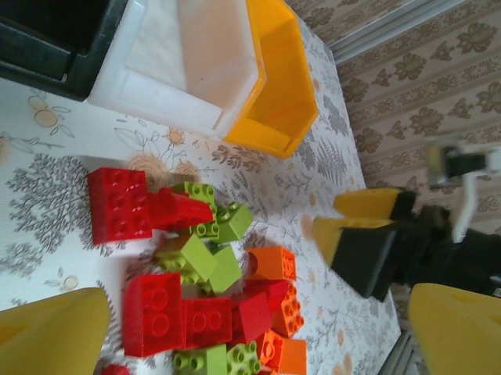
Which half of the picture would contain the red lego near (117, 191), right or left, after a flip that keeps the top and bottom edges where they are?
Answer:
right
After giving the photo a quarter turn to the right, is the gripper above or below the red lego near (117, 191)?
Answer:
below
